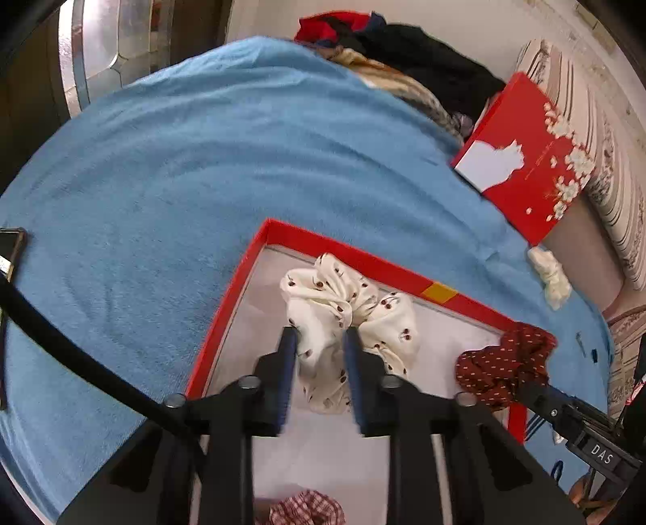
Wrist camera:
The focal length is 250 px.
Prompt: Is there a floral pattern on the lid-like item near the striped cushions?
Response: Yes, it has a pattern of pale flowers.

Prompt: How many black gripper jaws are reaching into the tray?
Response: There are two black gripper jaws.

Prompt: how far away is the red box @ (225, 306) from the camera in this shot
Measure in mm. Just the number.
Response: 123

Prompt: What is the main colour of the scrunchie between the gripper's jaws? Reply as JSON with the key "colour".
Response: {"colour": "white"}

